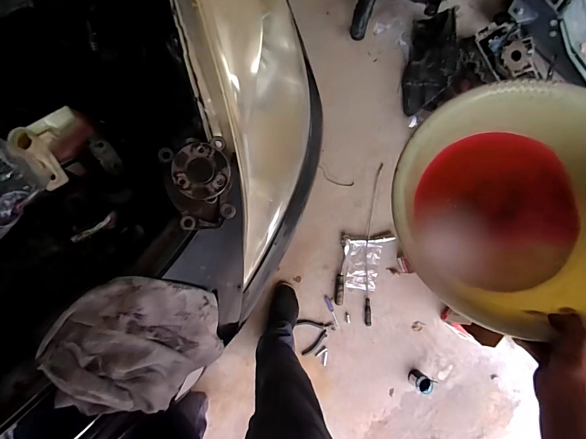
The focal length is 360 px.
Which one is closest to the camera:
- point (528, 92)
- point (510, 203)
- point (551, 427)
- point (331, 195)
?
point (551, 427)

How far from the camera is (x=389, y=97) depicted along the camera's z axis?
136.5 cm

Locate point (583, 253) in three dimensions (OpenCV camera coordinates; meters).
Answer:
(0.460, 0.054, 0.575)

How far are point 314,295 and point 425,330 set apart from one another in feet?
1.463

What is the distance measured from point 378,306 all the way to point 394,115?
713 mm

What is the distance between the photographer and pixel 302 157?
0.584 metres

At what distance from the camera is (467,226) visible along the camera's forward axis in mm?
638

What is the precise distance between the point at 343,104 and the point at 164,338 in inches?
43.21

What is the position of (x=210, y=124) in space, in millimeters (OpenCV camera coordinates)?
(-99, -114, 435)

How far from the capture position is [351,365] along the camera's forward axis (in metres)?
1.302

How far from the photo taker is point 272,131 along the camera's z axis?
53.8cm

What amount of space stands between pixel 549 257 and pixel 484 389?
40.63 inches

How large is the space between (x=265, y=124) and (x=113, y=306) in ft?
1.014

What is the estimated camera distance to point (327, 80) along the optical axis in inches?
51.01

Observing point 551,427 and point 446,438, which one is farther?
point 446,438

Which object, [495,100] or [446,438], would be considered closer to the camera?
[495,100]

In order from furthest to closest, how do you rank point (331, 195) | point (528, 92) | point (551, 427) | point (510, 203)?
point (331, 195), point (510, 203), point (528, 92), point (551, 427)

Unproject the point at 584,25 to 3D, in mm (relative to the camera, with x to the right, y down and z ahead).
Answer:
(1119, -747, 1397)

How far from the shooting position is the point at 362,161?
4.363ft

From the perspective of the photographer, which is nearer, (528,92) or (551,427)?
(551,427)

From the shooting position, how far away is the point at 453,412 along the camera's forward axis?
135.0cm

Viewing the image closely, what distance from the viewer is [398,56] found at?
1361 mm

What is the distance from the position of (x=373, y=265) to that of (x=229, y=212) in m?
0.979
